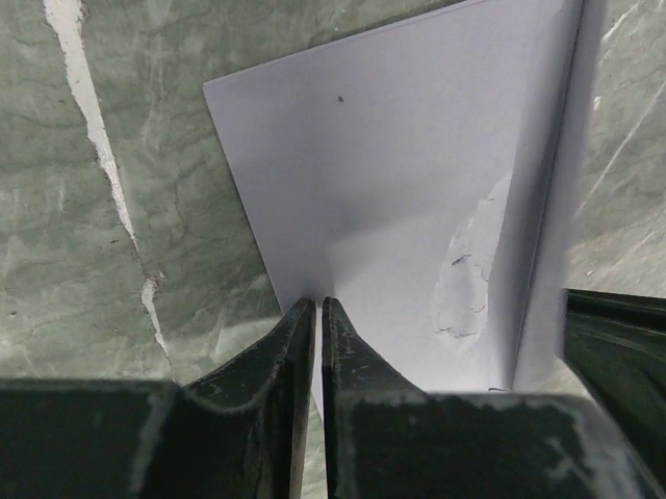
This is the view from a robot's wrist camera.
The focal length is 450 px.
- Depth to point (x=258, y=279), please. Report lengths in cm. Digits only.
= 13.7
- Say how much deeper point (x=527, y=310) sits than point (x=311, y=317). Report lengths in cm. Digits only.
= 7.2
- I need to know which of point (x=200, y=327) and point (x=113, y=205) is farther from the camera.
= point (x=200, y=327)
